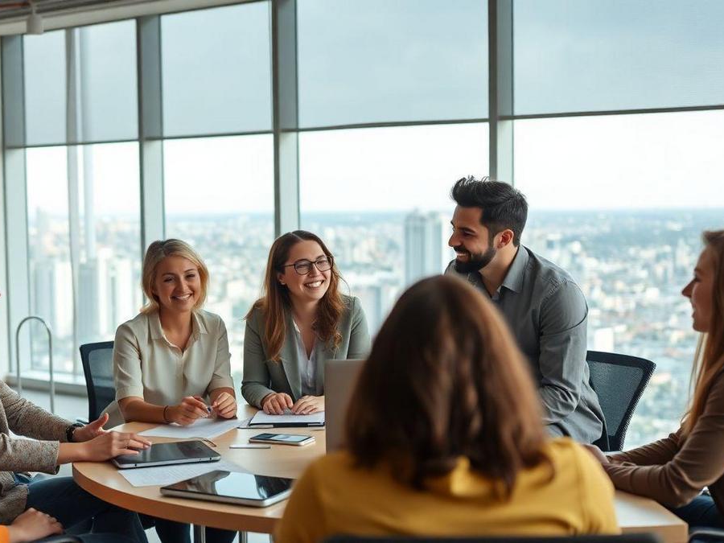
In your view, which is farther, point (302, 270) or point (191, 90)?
point (191, 90)

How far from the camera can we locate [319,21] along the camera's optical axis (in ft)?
18.7

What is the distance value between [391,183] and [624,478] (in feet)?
11.6

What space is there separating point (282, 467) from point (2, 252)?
5.64 m

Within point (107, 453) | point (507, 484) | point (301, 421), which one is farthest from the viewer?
point (301, 421)

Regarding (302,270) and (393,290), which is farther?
(393,290)

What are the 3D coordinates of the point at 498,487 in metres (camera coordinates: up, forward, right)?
(-0.31, 1.33, 0.19)

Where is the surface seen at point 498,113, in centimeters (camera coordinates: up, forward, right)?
(86, 511, 74)

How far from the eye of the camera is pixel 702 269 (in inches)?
94.0

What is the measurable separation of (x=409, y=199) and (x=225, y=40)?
1693 millimetres

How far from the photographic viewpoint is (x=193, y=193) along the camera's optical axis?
6.47m

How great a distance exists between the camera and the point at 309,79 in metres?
5.78

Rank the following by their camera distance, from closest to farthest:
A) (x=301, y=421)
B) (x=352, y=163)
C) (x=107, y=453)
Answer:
(x=107, y=453) < (x=301, y=421) < (x=352, y=163)

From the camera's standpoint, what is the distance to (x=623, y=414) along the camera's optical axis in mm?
3328

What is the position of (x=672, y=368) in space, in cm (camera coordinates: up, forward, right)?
(-49, 485, 159)

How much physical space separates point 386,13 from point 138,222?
250 centimetres

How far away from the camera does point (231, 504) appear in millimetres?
2179

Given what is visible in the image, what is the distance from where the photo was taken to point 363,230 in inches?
231

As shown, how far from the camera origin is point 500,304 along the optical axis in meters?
3.41

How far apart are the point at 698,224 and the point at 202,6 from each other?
344 cm

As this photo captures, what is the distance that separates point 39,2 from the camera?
6.32 m

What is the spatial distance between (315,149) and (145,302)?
1.76 meters

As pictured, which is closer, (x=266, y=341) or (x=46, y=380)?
(x=266, y=341)
